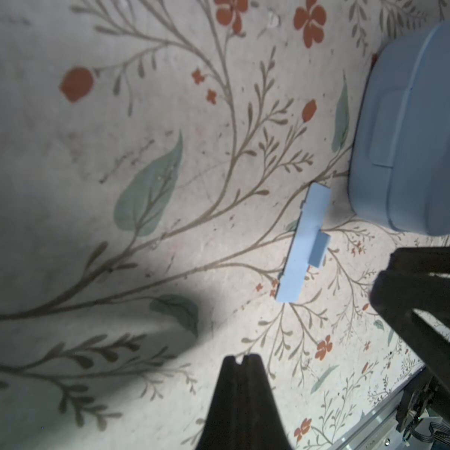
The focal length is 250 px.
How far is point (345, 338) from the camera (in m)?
0.181
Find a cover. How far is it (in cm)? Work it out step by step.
Location: (303, 241)
Edges: (291, 302), (327, 186)
Span in the image = sqrt((327 - 291)**2 + (302 - 186)**2) = 121 px
True span ~ 5.8 cm
Distance from the camera = focal length * true span / span in the image = 250 * 5.8 / 121 = 12.0 cm
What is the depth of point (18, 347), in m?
0.067
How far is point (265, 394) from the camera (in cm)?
7.3
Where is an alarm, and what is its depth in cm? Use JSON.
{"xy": [425, 129], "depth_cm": 10.0}
